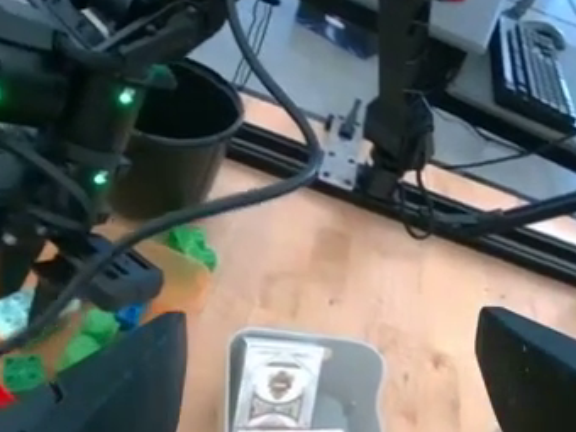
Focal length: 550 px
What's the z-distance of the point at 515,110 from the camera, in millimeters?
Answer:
982
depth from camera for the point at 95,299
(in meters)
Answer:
0.340
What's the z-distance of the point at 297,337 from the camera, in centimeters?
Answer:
45.9
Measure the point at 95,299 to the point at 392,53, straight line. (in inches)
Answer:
15.6
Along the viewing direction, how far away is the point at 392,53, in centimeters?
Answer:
57.8
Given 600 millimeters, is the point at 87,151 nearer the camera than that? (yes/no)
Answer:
yes
